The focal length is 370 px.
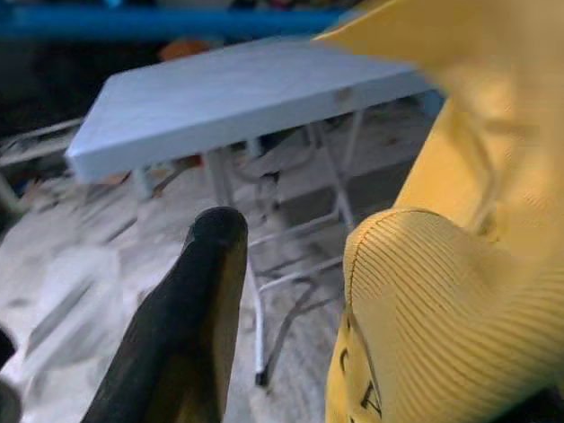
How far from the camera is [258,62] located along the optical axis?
0.812 m

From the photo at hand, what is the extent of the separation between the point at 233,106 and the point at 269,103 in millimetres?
57

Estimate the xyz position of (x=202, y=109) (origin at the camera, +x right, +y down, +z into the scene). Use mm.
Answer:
(-121, -156, 550)

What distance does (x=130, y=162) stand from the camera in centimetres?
48.6

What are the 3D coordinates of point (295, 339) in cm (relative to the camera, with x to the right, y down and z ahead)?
(3.7, 34.8, 97.8)

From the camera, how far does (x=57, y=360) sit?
103.0 centimetres

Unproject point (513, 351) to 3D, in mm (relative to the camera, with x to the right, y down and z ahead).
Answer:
(41, 25, 63)

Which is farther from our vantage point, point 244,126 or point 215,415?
point 244,126

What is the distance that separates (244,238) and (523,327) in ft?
0.200

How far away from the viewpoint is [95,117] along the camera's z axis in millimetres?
622

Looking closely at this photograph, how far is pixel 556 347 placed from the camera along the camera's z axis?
0.063 meters

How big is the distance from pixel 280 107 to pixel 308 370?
0.681 m

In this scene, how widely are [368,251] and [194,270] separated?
0.128ft

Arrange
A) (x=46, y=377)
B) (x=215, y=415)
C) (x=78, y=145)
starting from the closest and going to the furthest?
(x=215, y=415)
(x=78, y=145)
(x=46, y=377)

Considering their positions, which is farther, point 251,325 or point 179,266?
point 251,325

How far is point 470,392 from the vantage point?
0.215 feet

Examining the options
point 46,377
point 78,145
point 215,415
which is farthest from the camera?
point 46,377

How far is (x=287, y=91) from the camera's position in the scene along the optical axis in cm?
56.0

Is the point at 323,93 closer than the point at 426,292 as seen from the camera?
No

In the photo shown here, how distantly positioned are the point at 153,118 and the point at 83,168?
5.09 inches

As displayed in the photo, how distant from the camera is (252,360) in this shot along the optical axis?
3.117 ft

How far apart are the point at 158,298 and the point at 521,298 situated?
0.066 metres

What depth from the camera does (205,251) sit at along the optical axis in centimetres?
7.5
